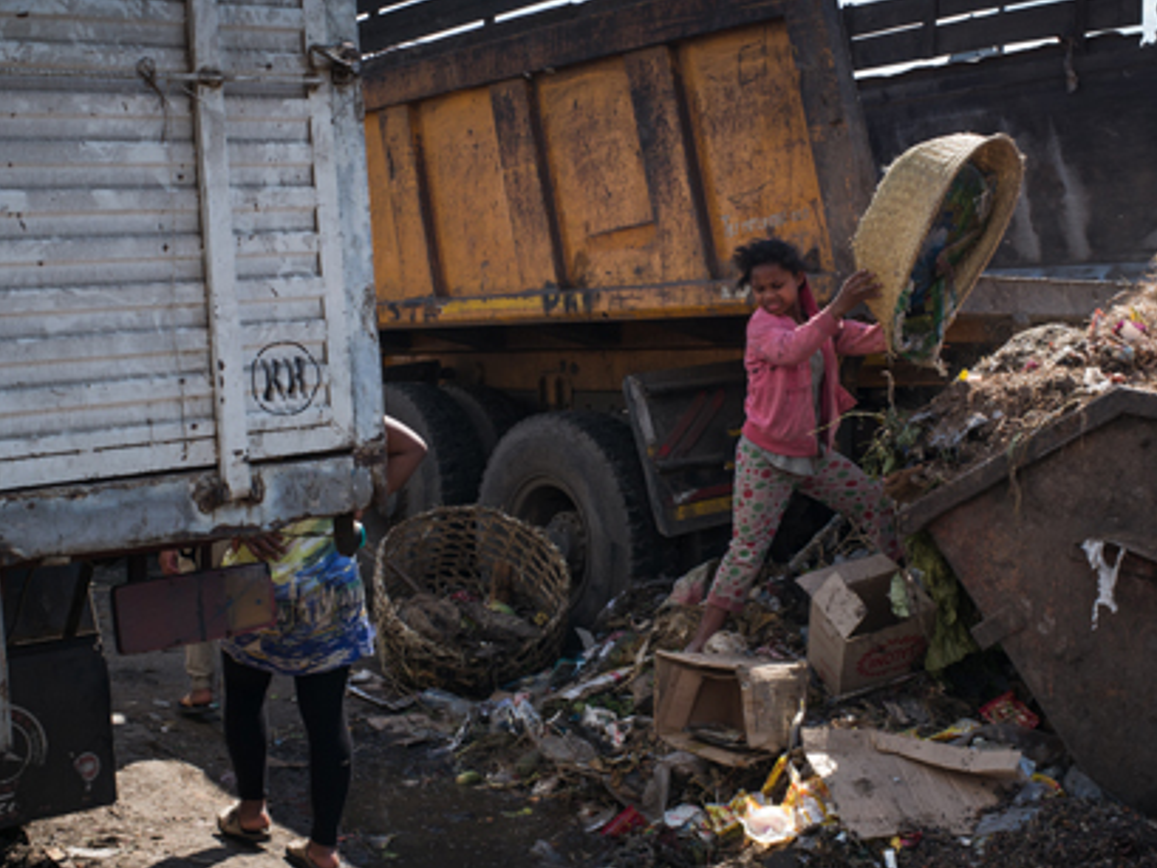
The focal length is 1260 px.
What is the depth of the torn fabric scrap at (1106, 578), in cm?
308.2
